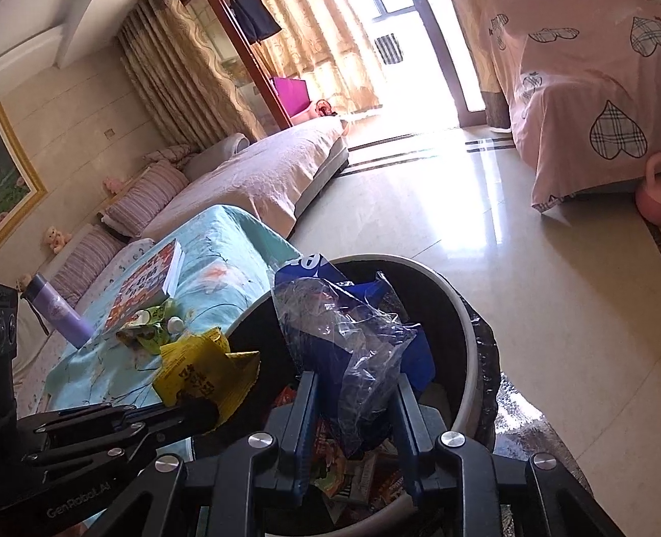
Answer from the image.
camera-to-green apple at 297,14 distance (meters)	not in view
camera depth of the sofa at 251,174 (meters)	1.38
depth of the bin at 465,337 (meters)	0.14
